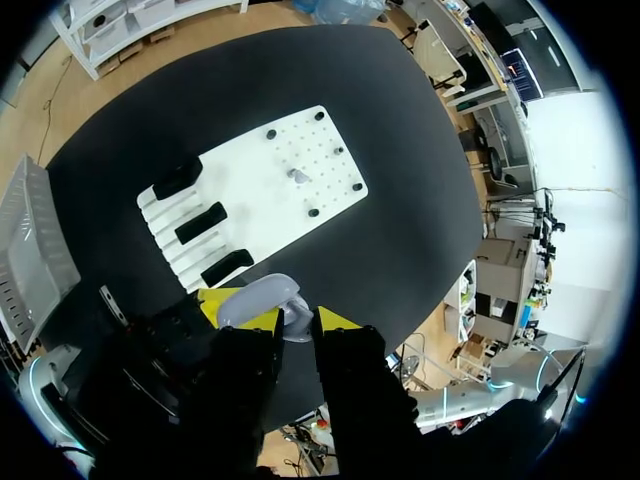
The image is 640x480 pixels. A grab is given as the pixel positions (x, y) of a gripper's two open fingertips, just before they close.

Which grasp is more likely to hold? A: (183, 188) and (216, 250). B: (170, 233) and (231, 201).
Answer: B

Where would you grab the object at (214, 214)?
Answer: [[194, 208], [210, 238]]

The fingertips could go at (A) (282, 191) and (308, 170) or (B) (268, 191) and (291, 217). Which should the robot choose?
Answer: A

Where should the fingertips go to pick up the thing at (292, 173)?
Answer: [[285, 189], [302, 169]]

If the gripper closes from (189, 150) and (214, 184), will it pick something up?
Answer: Yes

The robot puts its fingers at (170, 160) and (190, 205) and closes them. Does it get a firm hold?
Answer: Yes

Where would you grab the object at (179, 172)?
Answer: [[173, 165], [188, 198]]

